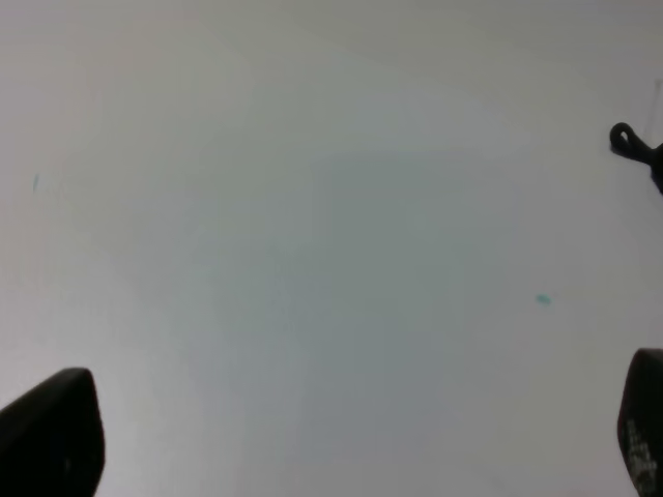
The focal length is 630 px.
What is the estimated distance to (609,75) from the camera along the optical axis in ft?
1.737

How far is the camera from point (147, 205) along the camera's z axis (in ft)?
1.375

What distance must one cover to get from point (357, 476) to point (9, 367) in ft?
0.669

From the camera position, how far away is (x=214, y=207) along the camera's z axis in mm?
423

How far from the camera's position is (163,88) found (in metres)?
0.471

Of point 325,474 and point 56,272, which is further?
point 56,272

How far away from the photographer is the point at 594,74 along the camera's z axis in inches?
20.79

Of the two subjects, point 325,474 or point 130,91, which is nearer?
point 325,474

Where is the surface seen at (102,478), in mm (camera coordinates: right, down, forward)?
(-34, 33, 93)

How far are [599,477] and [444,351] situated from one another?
0.285 metres

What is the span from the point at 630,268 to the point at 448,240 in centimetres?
12.6

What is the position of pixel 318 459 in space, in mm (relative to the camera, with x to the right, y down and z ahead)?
(-10, 114, 348)

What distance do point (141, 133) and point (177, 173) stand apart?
0.044 metres

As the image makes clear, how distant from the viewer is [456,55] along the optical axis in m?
0.522

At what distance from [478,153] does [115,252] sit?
0.266 m

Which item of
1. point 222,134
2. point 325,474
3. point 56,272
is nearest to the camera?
point 325,474

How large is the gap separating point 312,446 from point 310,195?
17.1 cm

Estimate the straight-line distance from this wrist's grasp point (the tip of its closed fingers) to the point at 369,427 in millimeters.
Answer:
246

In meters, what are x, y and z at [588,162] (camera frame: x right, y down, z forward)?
(0.190, -0.068, 0.479)

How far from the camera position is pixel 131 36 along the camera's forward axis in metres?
0.494

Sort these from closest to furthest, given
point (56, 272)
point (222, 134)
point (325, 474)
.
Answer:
1. point (325, 474)
2. point (56, 272)
3. point (222, 134)

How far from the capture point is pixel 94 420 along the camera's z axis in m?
0.104

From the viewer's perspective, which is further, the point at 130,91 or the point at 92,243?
the point at 130,91

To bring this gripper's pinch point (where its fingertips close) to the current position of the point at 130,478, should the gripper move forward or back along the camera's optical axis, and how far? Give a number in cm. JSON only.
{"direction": "back", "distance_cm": 2.1}

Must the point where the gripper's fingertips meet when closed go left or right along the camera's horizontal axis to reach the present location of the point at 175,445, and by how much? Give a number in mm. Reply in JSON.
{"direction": "left", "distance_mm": 91}

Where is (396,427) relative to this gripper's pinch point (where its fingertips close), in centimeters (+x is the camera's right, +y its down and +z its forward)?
(3.0, 7.0, 23.7)

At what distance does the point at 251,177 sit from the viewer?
43.9 cm
